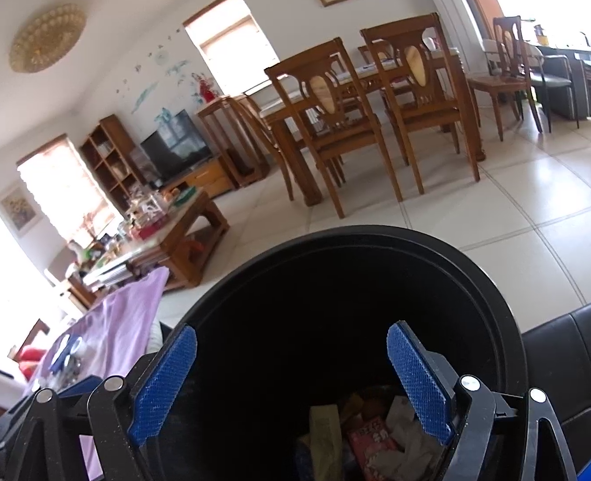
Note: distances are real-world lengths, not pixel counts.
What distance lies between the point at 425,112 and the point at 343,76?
1.695 feet

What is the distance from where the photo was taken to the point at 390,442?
0.826 feet

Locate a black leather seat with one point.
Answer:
(587, 351)

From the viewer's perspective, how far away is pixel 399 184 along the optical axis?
5.832ft

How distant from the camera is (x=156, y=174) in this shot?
361.2 centimetres

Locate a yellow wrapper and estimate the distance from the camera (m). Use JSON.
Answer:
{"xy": [327, 452], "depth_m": 0.266}

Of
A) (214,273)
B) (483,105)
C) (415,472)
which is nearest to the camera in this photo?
(415,472)

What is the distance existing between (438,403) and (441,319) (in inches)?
6.29

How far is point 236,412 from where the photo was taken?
258 millimetres

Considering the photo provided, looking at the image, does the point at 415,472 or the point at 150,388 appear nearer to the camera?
the point at 150,388

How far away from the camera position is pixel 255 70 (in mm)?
2961

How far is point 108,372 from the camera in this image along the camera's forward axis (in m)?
0.258

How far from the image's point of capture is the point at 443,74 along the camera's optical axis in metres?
1.283

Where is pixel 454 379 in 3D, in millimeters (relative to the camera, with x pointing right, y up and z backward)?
(51, -43, -67)

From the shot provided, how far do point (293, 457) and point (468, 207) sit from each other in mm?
1472

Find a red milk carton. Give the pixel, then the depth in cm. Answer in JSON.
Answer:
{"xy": [373, 450], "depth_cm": 25.3}

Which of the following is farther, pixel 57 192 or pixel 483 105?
pixel 57 192

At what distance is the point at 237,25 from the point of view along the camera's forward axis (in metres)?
2.591

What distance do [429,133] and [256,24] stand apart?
7.870 feet

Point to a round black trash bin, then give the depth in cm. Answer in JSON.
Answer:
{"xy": [486, 298], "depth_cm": 13.8}

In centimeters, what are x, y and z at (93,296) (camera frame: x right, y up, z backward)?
(-229.3, -60.1, -242.7)
